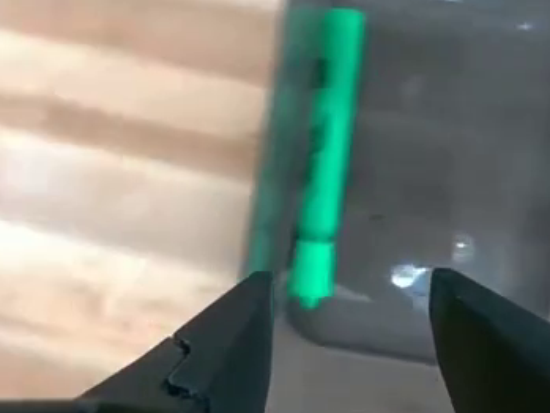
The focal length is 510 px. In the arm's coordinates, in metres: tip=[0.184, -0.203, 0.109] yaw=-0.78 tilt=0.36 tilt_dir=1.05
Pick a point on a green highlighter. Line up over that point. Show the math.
Green highlighter: pixel (311, 273)
Spot straight below the gripper: (357, 239)
Offset right in the image ≈ -0.020 m
Offset up in the image ≈ -0.013 m
Image right, in the arm's axes = (cos(yaw), sin(yaw)) = (cos(-0.78), sin(-0.78)) = (0.711, -0.703)
Image up, in the arm's axes = (-sin(yaw), cos(yaw)) = (0.703, 0.711)
Move = offset right × image right + offset up × image up = -0.020 × (0.711, -0.703) + (-0.013) × (0.703, 0.711) = (-0.023, 0.005) m
Goal = tip + move = (0.184, -0.203) + (-0.023, 0.005) = (0.161, -0.198) m
Distance to move = √((-0.023)² + 0.005²) = 0.024 m
Lined up to begin with (within 0.02 m)? 0.024 ≥ 0.02, so no
